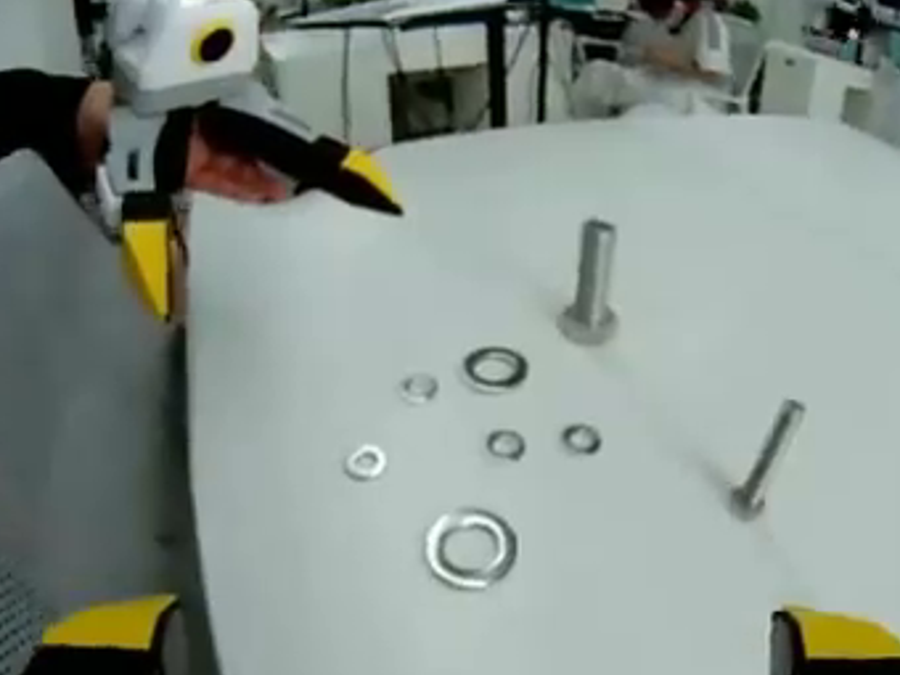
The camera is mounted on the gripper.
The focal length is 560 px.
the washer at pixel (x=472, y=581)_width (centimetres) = 3.7
